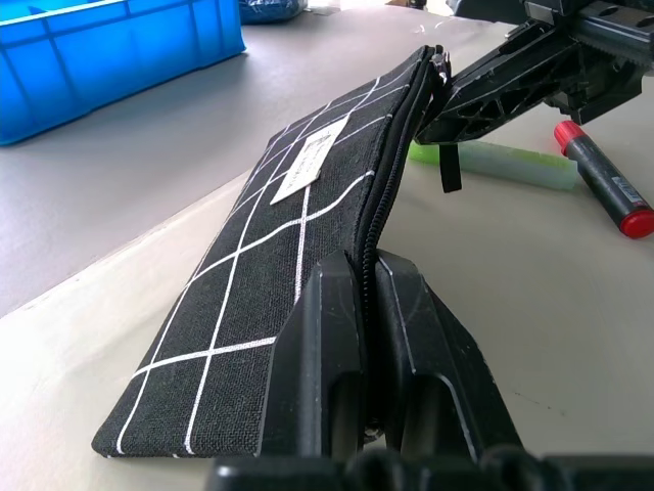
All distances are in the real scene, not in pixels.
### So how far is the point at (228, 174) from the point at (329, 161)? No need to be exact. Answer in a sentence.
That's roughly 0.16 m.

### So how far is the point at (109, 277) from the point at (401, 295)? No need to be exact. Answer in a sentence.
That's roughly 0.20 m.

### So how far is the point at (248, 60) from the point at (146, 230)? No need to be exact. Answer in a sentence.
That's roughly 0.33 m.

